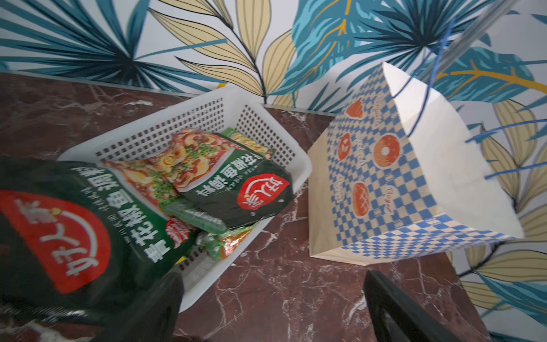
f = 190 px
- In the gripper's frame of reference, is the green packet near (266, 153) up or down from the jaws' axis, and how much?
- down by 75 millimetres
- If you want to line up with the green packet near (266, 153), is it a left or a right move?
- left
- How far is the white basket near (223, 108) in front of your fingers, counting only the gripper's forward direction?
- approximately 401 millimetres
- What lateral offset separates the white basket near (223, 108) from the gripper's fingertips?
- left by 117 millimetres
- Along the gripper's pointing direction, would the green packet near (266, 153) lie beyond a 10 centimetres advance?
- yes
